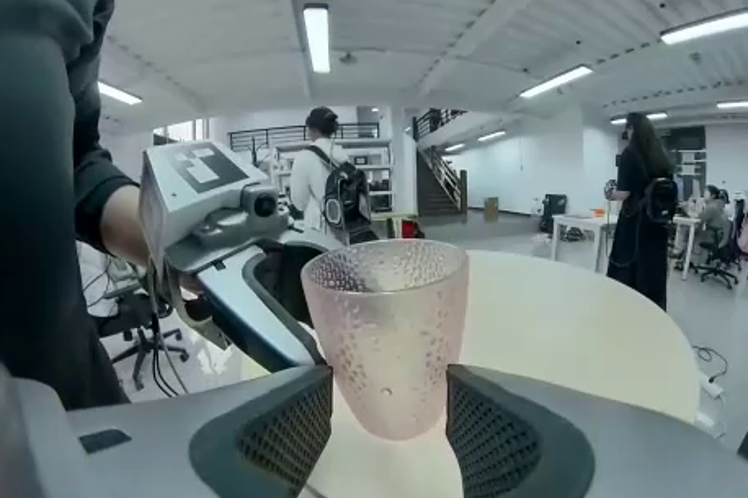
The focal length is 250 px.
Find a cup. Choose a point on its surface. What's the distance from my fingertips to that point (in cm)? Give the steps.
Where the fingertips would meet: pixel (375, 362), depth ≈ 10.7 cm
Cup: pixel (387, 302), depth ≈ 9.9 cm
Ahead = object depth − fingertip depth = 9.9 − 10.7 = -0.8 cm
Right of the fingertips ≈ 0.6 cm
Down from the fingertips ≈ -3.0 cm
Distance = √(ahead² + right² + down²) = √((-0.8)² + 0.6² + (-3.0)²) = 3.2 cm
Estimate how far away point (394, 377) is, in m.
0.11
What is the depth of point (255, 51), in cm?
242.5
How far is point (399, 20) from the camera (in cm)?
220.4
